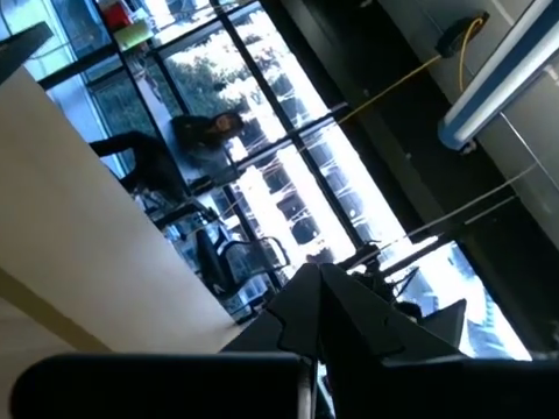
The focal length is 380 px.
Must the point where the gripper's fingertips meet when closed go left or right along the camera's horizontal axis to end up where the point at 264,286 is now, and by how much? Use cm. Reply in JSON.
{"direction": "left", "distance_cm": 14.4}

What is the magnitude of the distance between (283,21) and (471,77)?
2.00 metres

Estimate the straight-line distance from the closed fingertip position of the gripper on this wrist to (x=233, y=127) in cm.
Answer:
290.8

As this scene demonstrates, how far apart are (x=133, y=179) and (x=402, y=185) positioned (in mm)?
2392

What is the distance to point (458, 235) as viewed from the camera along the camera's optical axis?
327.1 cm

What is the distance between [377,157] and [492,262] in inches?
54.13

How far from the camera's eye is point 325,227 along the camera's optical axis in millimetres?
3631

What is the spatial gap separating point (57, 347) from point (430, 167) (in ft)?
11.21

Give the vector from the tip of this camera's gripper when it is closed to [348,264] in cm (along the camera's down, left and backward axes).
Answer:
(17.3, -23.1, -120.5)

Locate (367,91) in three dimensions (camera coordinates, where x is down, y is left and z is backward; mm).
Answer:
(-1100, -818, -3514)

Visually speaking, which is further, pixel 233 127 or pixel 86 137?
pixel 86 137

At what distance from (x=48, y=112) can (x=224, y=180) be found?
272.4 centimetres

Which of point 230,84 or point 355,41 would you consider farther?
point 230,84

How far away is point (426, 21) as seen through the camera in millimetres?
3210

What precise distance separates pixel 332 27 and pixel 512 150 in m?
1.99

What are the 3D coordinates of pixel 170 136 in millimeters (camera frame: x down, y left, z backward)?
(-450, 674, -2337)

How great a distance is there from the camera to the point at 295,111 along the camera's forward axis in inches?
151.13

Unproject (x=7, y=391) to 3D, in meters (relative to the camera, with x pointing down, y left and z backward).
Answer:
(0.150, 0.224, -0.306)

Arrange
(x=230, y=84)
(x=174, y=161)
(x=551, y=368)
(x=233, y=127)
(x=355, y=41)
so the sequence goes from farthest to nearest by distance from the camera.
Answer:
(x=230, y=84) > (x=355, y=41) > (x=233, y=127) > (x=174, y=161) > (x=551, y=368)

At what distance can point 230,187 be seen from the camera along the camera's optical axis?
3.75 meters

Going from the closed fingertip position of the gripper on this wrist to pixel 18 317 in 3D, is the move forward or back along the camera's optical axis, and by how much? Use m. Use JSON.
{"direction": "forward", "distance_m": 0.249}

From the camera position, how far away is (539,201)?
3044 mm

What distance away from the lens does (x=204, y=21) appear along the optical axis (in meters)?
4.04

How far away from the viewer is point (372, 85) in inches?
138.63

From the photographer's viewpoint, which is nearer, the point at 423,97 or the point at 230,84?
the point at 423,97

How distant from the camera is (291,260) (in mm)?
3594

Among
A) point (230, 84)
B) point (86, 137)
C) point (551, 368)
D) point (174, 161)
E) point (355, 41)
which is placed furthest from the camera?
point (230, 84)
